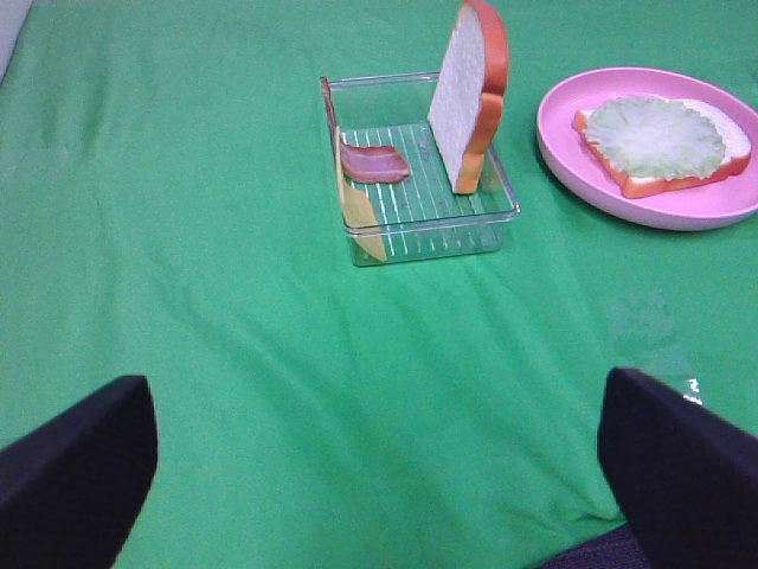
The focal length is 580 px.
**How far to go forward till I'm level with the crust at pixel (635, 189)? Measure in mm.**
~378 mm

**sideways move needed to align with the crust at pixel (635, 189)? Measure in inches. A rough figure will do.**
9 in right

